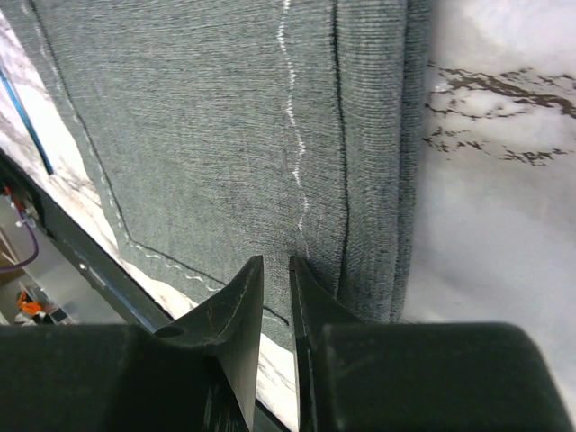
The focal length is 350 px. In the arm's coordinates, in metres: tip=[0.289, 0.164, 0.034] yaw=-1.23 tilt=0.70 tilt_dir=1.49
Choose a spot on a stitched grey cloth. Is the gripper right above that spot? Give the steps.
Stitched grey cloth: at (243, 130)
Spot straight below the gripper: (295, 247)
Gap right in the picture: about -0.026 m
Gap up in the picture: about 0.049 m
Picture right, in the arm's axes = (cos(yaw), sin(yaw)) = (cos(-1.23), sin(-1.23)) = (0.334, -0.942)
Picture up, in the arm's axes = (-sin(yaw), cos(yaw)) = (0.942, 0.334)
Move = gap right * picture right + gap up * picture up = -0.026 * (0.334, -0.942) + 0.049 * (0.942, 0.334) = (0.037, 0.041) m
New position = tip + move = (0.289, 0.164) + (0.037, 0.041) = (0.326, 0.205) m
Length of the move = sqrt(0.037^2 + 0.041^2) = 0.055 m
Lined up (within 0.02 m)? 0.055 >= 0.02, so no
